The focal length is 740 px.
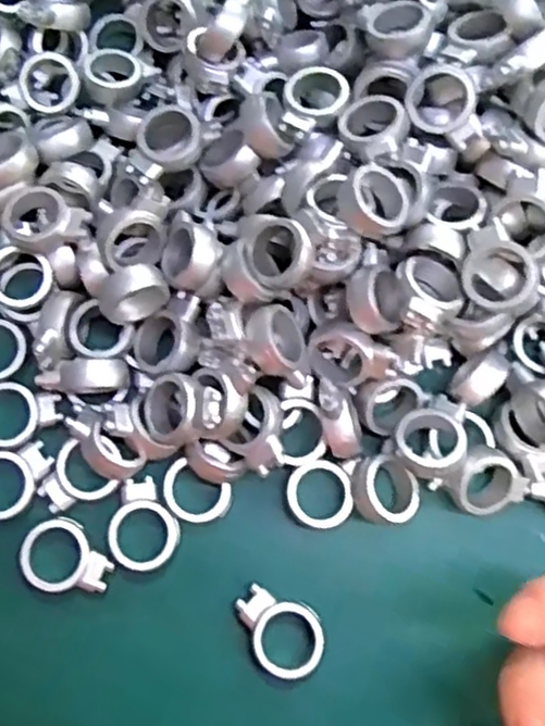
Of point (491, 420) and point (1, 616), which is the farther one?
point (491, 420)

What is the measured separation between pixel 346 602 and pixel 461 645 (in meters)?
0.045

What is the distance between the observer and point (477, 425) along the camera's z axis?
313mm

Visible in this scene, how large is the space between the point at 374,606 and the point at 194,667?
0.072 m

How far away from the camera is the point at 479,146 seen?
30.1 centimetres

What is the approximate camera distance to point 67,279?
0.963 ft

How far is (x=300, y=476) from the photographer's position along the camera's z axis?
0.976 feet

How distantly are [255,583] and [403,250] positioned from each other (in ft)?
0.460

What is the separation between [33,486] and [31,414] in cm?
2.8

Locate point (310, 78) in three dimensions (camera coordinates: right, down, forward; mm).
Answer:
(15, -118, 300)

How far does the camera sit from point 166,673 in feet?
0.931

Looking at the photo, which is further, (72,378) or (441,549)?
(441,549)

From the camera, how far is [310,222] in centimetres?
27.3

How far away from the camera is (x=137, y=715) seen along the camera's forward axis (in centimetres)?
28.0

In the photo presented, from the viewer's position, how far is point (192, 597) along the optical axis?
0.288m

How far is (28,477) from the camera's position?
286mm

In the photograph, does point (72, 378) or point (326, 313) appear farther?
point (326, 313)

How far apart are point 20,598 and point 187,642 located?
0.212 ft

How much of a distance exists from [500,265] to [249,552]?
0.477 feet

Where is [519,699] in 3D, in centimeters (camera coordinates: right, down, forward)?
(7.2, 10.0, 24.1)

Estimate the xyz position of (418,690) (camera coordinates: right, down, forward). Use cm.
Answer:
(5.3, 12.1, 29.6)
